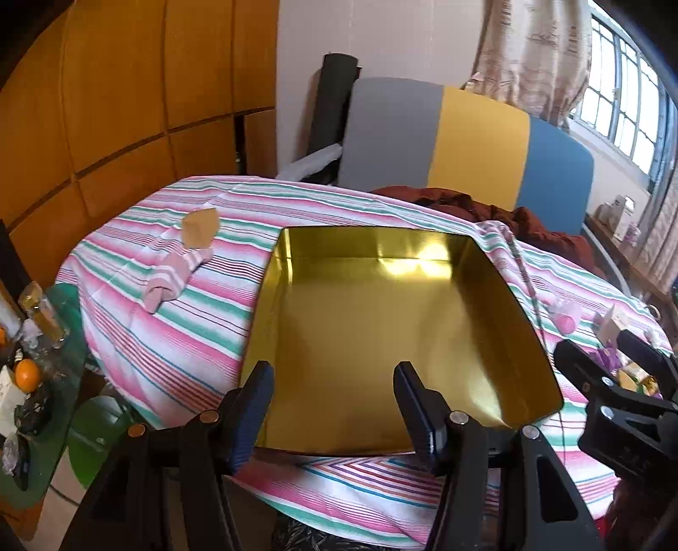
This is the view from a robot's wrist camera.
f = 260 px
Q: How much further away from here is point [313, 92] than point [456, 297] in centimeters? Round it.
A: approximately 77 cm
Q: Measure how far point [456, 297] and point [313, 92] are from each other. In centimeters, please. Round it.
A: approximately 137 cm
Q: I want to know how far point [326, 427] is from the camera. In centimeters, please. Round it.
A: approximately 20 cm
Q: Please tell me whether point [318, 140] or point [321, 335] is farther from the camera.
A: point [318, 140]
Q: Is point [223, 283] further away from the camera than point [166, 242]? Yes or no?
A: no
